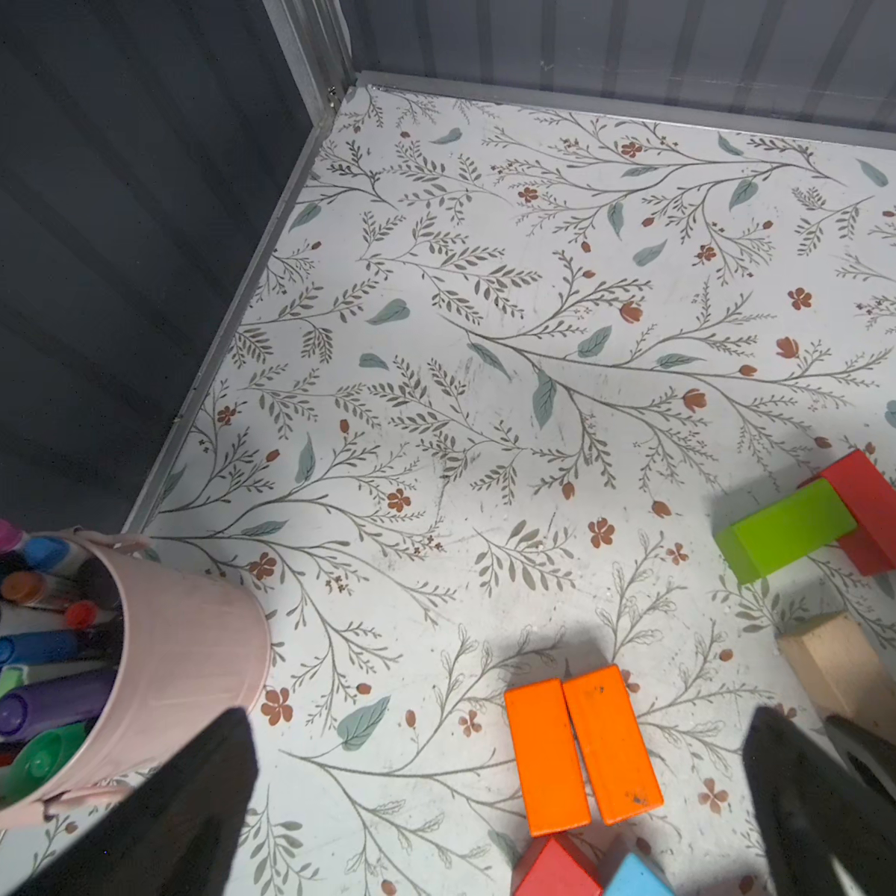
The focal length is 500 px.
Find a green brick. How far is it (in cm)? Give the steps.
Pixel: (807, 517)
Edge pixels: (728, 562), (841, 501)
Size in pixels = sqrt((841 - 728)**2 + (562 - 501)**2) = 128 px
Physical size ~ 6.7 cm
Depth = focal length * physical size / size in pixels = 500 * 6.7 / 128 = 26.2 cm
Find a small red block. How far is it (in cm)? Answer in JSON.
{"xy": [549, 856], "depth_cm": 22.6}
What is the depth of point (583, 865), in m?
0.229
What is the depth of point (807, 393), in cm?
32.6
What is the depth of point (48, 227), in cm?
27.9
